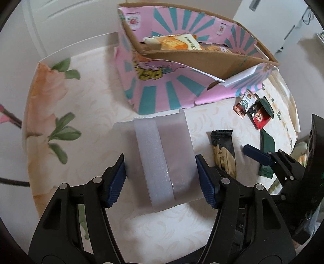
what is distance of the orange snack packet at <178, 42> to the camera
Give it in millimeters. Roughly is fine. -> It's about 167 millimeters away.
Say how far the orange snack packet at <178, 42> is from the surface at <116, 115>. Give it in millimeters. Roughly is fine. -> About 148 millimeters apart.
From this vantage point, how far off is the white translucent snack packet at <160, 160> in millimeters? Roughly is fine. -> Looks like 96 millimeters.
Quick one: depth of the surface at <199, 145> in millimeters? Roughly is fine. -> Around 165 millimeters.
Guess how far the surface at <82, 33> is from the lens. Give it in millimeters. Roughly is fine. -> 155 millimeters.
